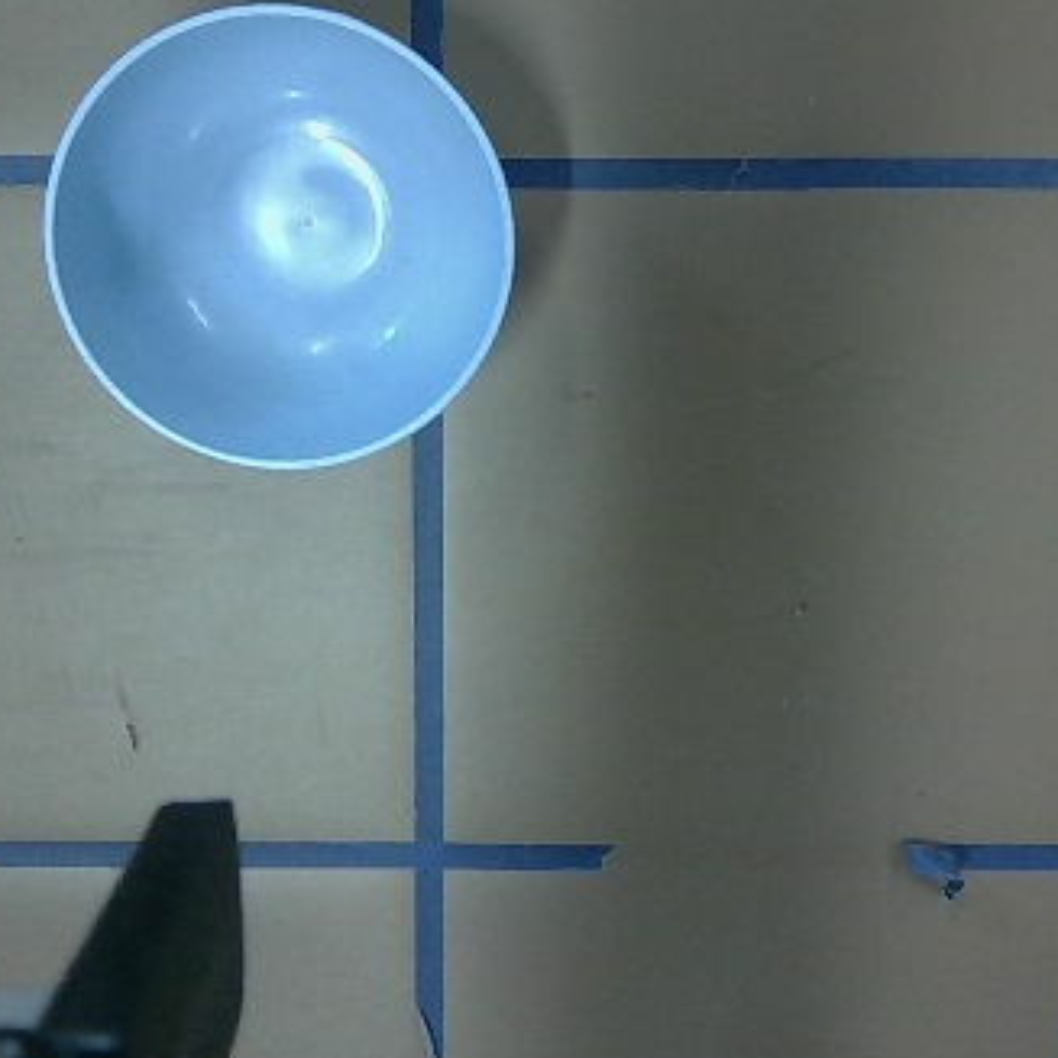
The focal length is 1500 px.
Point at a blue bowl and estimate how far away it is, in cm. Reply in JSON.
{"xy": [276, 218], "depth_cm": 48.5}
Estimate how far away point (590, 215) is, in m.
0.489
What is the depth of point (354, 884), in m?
0.535
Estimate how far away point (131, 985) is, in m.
0.113
